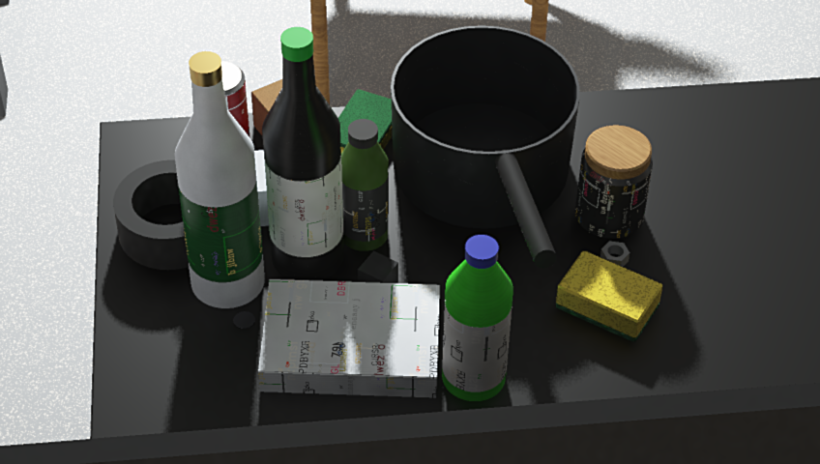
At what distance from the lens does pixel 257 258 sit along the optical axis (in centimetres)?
170.2

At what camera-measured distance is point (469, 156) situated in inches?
67.81

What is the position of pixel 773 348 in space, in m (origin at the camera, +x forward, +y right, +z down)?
(1.697, 0.365, 0.117)

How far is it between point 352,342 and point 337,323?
0.029 meters

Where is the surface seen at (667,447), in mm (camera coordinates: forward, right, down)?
(1191, 182, 152)

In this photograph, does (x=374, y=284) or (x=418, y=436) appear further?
(x=374, y=284)

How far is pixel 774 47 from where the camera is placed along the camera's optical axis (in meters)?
3.268

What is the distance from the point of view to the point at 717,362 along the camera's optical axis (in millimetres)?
1683

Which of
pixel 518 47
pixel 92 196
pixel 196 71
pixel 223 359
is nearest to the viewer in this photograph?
pixel 196 71

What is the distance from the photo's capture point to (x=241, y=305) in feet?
5.666

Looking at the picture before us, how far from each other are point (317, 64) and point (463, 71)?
3.686 feet

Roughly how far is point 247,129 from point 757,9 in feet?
5.886

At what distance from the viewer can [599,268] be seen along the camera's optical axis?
1.722 metres

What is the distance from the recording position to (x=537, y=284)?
1751 mm

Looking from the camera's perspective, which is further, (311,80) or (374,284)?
(374,284)

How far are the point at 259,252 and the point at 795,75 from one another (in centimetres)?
178.0

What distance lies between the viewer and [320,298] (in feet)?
5.556
